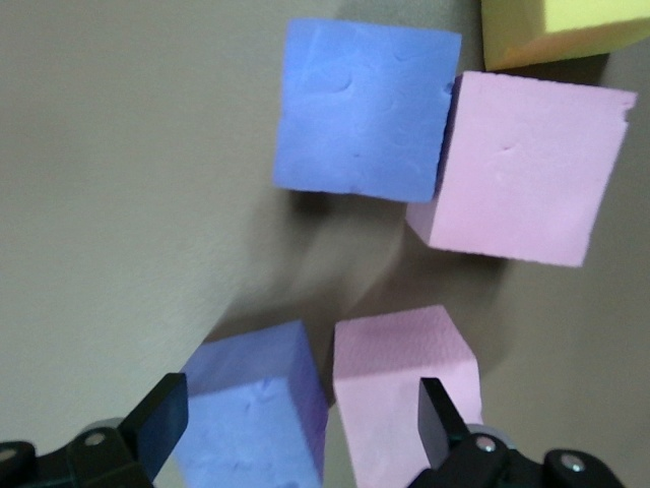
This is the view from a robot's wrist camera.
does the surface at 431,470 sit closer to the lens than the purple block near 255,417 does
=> Yep.
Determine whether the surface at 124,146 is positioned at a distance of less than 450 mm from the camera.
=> Yep.
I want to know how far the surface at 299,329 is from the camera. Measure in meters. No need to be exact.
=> Approx. 0.21 m.
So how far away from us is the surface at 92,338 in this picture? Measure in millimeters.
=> Approx. 229 mm.
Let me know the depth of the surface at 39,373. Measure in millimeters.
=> Approx. 235 mm.
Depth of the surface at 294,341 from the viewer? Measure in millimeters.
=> Approx. 197 mm.
